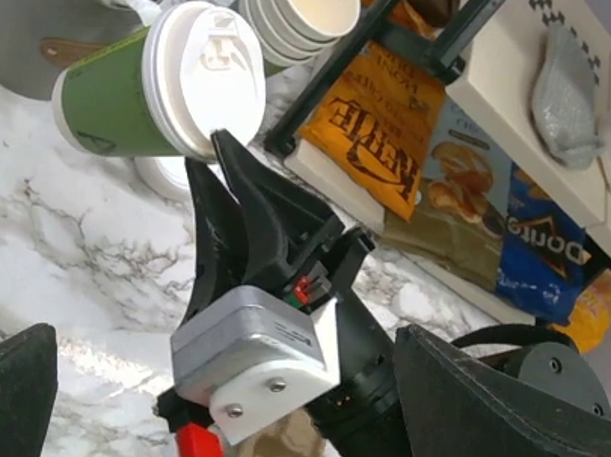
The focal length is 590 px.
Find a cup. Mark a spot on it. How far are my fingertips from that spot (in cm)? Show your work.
Where the fingertips would meet: at (226, 339), depth ≈ 14.9 cm
Cup: at (181, 80), depth ≈ 30.3 cm
Ahead = object depth - fingertip depth = 30.3 - 14.9 = 15.4 cm
Right of the fingertips ≈ -2.9 cm
Down from the fingertips ≈ -11.3 cm
Straight-line distance = √(ahead² + right² + down²) = √(15.4² + (-2.9)² + (-11.3)²) = 19.3 cm
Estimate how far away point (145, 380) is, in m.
0.510
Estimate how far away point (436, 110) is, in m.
0.734
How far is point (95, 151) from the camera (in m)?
0.379
